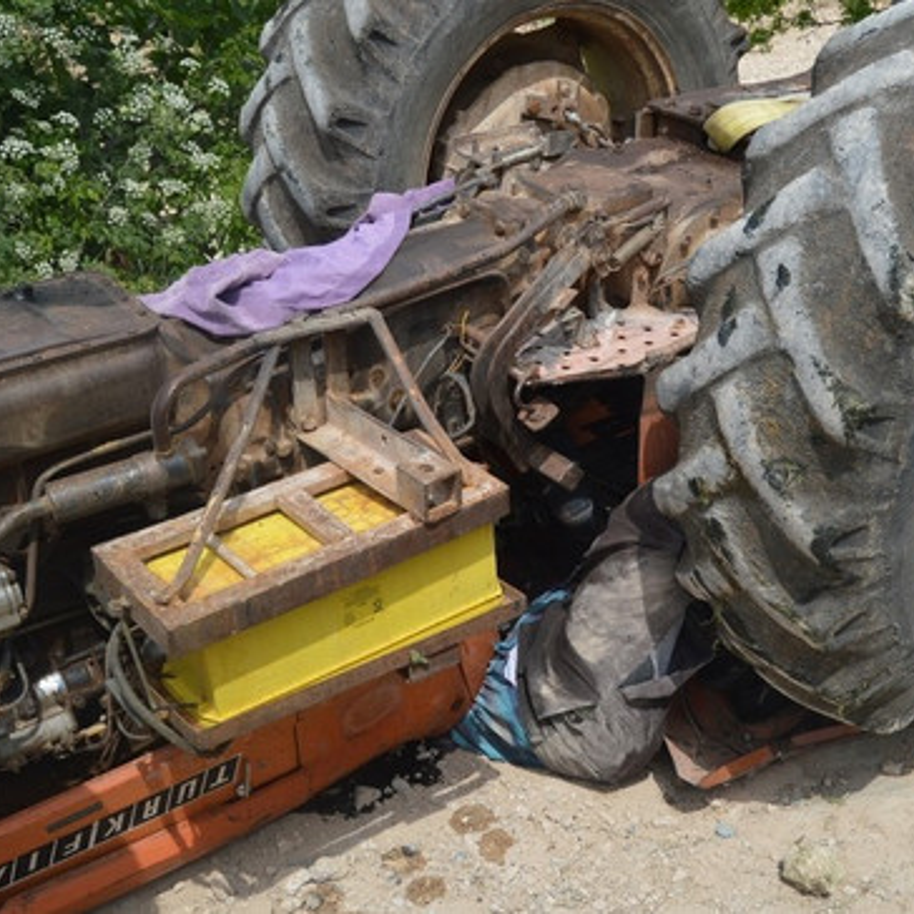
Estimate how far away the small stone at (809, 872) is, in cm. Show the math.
Endpoints: (777, 869), (840, 869)
Real size ≈ 13.0 cm
Size in pixels = 840 − 777 = 63 px
Focal length ≈ 1520 px
Depth = focal length × real size ÷ size in pixels = 1520 × 13.0 ÷ 63 = 313.7 cm
